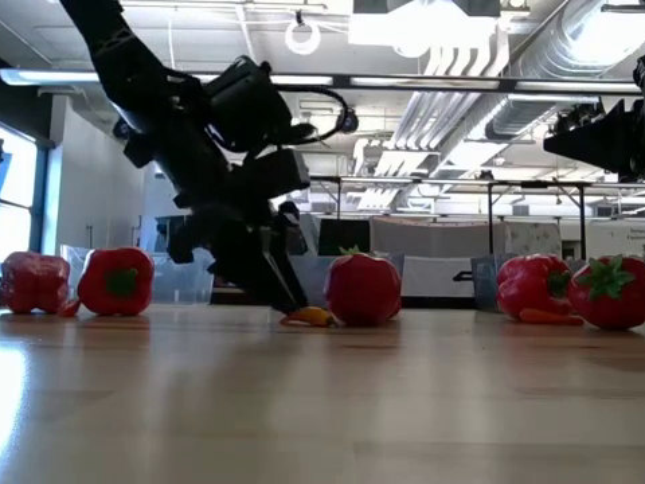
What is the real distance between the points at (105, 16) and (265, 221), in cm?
23.9
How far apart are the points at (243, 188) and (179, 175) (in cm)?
6.5
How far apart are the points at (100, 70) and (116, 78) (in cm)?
2.2
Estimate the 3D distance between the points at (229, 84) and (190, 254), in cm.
19.2
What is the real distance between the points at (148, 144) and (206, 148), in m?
0.056
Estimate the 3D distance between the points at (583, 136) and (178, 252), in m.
0.416
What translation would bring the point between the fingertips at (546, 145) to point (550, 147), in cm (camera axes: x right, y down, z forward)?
0.1, 0.3, -0.7
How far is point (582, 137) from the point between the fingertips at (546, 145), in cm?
3.7
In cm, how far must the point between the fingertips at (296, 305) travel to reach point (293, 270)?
3.7
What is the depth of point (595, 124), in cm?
44.4
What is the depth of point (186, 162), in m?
0.390
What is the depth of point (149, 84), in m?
0.386
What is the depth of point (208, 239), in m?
0.319
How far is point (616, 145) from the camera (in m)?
0.432
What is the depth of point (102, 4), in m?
0.407
